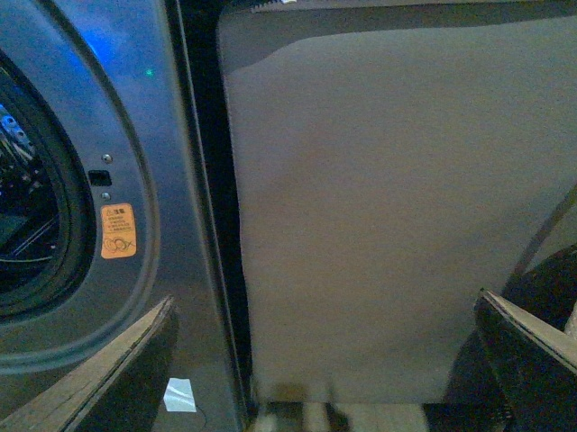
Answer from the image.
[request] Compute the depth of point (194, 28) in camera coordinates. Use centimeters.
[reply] Approx. 28.1 centimeters.
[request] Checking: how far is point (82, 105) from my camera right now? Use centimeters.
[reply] Approx. 28.8 centimeters.
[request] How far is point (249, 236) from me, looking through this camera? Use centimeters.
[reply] Approx. 37.8 centimeters.
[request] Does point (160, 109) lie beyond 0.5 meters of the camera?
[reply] No.
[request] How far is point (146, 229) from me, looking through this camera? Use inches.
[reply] Approx. 13.8 inches.
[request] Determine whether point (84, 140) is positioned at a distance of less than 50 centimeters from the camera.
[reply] Yes.
